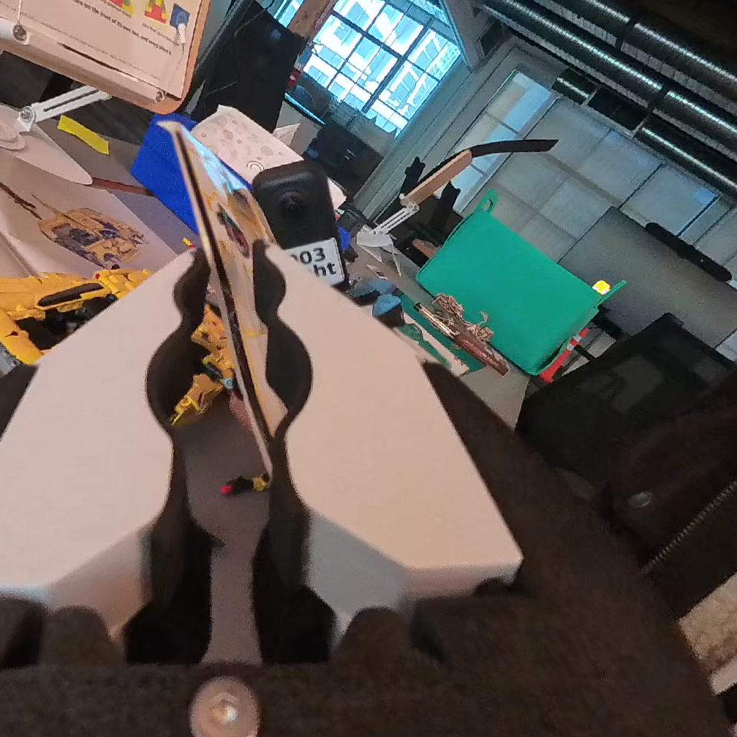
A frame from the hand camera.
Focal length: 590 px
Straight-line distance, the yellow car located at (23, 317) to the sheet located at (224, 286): nine inches.
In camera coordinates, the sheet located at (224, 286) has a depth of five inches.
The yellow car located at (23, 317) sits eleven inches from the camera.
